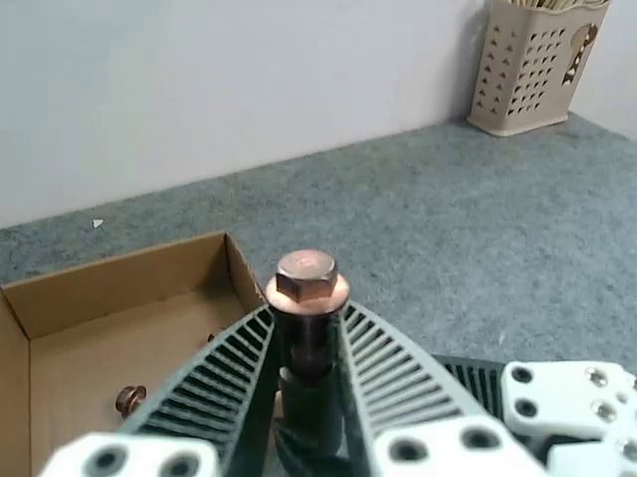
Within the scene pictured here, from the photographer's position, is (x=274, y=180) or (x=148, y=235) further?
(x=274, y=180)

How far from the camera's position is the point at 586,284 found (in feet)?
1.275

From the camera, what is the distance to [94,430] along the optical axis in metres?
0.262

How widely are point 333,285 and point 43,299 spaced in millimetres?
268

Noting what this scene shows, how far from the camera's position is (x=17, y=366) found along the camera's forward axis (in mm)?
282

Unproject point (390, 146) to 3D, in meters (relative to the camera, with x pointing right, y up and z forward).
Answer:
(0.093, 0.120, 0.581)

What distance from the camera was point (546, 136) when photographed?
63.4 centimetres

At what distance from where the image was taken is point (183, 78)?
42.8 centimetres

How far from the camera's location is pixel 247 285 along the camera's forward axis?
0.315m

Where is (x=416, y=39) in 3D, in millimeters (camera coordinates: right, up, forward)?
(118, 243, 546)

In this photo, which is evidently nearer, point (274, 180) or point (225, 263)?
point (225, 263)

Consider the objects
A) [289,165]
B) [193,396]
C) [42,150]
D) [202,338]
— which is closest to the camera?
[193,396]

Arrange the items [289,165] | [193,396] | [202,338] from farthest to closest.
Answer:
1. [289,165]
2. [202,338]
3. [193,396]

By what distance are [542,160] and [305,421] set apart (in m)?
0.556

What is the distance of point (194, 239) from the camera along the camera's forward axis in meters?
0.332

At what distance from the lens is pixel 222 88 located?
0.453 metres

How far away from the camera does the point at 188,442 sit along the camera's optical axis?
0.242ft

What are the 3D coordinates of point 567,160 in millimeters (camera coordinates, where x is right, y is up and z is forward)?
(319, 101, 578)

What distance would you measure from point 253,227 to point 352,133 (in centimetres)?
21.7

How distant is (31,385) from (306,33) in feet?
1.296

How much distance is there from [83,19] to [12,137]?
11.6 centimetres

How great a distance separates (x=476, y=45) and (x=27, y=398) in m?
0.622
